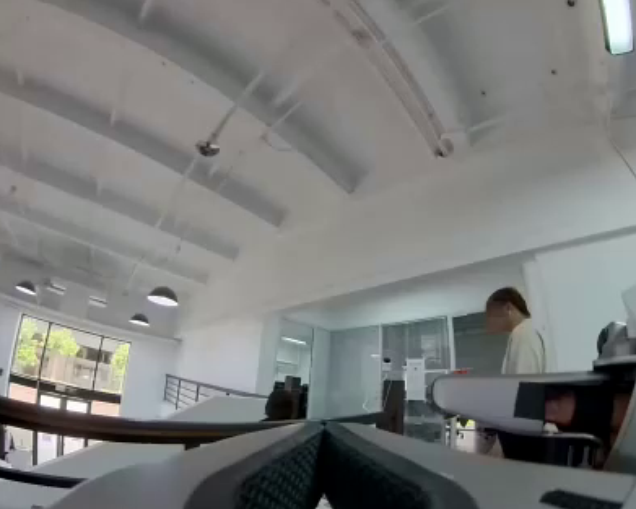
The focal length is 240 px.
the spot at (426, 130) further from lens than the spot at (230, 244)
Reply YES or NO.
NO

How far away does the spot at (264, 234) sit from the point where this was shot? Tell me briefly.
About 4.65 m.

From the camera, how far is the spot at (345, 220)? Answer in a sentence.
I'd say 3.17 m.

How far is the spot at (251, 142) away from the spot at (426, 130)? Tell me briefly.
Close to 1.98 m.

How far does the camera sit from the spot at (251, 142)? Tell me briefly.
Roughly 2.95 m.

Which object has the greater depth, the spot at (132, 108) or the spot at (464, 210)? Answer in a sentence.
The spot at (132, 108) is the more distant one.

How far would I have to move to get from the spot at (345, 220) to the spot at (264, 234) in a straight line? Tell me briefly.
~2.01 m

